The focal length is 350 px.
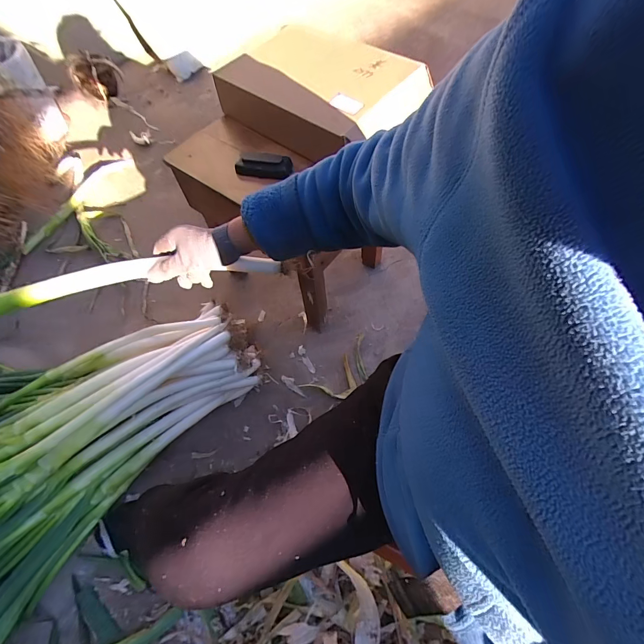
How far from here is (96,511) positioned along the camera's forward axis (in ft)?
2.479

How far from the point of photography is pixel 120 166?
140.7 centimetres

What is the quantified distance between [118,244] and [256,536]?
1.124 meters

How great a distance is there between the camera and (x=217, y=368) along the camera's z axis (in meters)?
0.787

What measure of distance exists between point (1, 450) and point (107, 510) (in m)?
0.237

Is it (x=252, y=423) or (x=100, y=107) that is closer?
(x=252, y=423)

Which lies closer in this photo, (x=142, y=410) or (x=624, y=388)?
(x=624, y=388)

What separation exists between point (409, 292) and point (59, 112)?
1552 millimetres

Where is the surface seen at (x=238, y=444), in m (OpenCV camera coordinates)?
(-0.198, 0.289, 0.836)

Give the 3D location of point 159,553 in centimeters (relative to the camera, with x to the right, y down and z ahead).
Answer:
(-16.7, 23.8, 36.5)

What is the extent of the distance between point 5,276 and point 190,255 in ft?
3.352

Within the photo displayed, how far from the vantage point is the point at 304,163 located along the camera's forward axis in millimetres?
743

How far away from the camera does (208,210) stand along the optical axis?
80.1 centimetres

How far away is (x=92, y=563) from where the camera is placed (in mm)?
735

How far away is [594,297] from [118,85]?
2.127 metres

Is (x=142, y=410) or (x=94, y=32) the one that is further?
(x=94, y=32)

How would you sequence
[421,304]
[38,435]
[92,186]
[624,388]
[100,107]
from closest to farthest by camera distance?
[624,388], [38,435], [421,304], [92,186], [100,107]

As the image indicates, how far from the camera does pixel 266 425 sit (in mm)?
855

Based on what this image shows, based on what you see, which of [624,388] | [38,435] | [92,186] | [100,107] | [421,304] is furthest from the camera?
[100,107]

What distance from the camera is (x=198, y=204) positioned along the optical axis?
809 mm

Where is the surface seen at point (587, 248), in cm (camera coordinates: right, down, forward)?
(9.6, -2.6, 12.7)

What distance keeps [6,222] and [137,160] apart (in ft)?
1.766

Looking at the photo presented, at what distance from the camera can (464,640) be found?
0.927 ft
